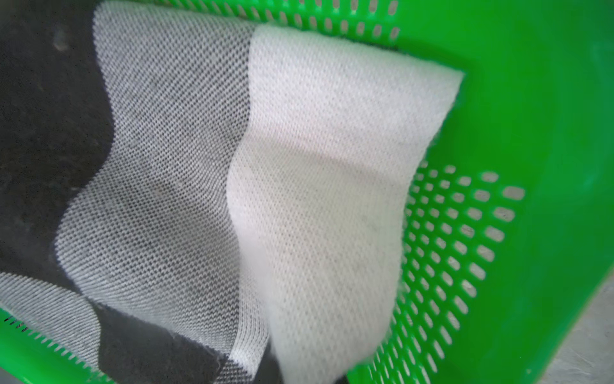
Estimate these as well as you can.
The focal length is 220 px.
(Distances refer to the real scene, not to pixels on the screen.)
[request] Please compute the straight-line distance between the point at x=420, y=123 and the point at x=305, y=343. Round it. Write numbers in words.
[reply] eight centimetres
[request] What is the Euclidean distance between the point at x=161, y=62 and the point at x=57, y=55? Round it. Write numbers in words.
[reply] five centimetres
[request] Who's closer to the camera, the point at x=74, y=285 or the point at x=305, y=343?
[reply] the point at x=305, y=343
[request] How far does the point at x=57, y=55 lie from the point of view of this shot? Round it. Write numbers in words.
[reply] nine centimetres
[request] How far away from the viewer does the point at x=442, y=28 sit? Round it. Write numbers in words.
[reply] eight centimetres
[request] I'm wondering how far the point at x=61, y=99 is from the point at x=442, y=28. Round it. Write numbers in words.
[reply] sixteen centimetres
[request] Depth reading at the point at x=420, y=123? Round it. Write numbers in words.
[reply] eight centimetres
